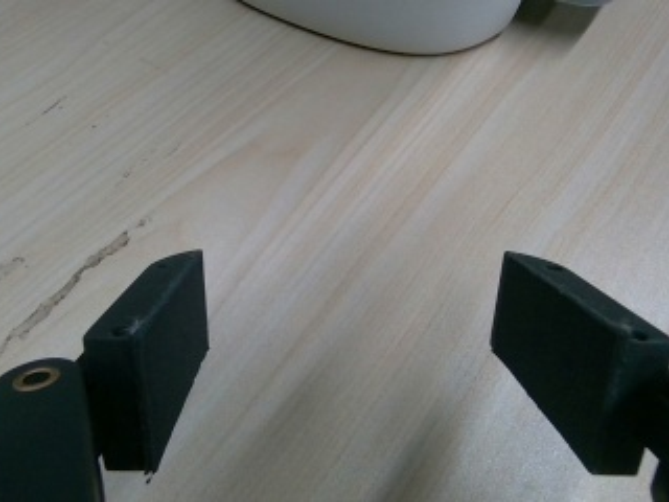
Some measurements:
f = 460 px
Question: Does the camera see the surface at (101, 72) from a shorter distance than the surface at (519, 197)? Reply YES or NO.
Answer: NO

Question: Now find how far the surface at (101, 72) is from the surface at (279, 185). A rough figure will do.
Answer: Approximately 11 centimeters.

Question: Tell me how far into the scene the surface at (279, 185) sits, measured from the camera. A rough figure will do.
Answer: It's about 17 centimeters away.

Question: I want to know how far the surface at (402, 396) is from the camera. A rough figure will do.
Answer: Maybe 13 centimeters.

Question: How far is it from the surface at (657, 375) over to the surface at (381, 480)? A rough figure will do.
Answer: 7 centimeters or so.

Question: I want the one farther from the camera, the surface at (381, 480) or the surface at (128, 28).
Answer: The surface at (128, 28), by depth.

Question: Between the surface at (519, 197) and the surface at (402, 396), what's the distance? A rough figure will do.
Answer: Roughly 8 centimeters.

